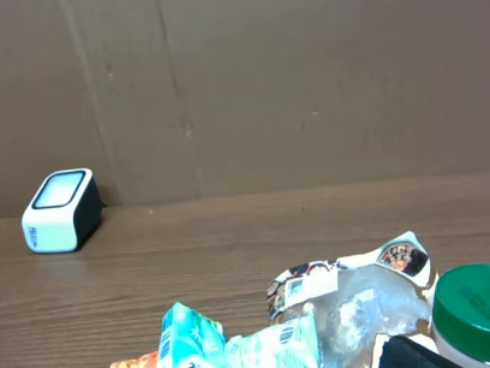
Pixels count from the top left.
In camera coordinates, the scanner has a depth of 56.3 cm.
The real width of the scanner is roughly 12.0 cm.
